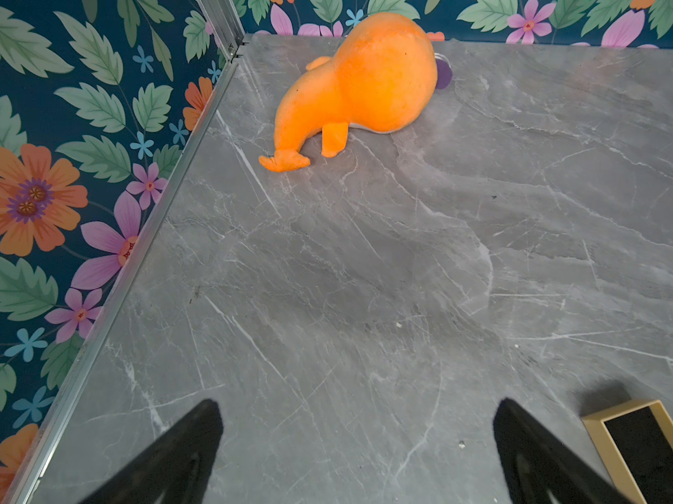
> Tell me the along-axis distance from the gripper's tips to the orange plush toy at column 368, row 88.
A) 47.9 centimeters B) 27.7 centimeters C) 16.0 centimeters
B
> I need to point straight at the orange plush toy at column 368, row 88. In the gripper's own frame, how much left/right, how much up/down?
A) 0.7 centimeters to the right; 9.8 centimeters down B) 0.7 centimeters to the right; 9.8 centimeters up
B
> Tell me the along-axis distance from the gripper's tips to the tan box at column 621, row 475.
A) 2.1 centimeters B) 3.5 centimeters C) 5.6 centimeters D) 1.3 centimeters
C
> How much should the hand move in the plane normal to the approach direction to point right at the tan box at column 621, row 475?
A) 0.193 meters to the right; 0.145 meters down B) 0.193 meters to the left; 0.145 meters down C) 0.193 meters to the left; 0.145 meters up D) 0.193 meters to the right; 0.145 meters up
A
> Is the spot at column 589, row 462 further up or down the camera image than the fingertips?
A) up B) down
B
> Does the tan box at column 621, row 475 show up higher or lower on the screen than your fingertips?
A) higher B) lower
B
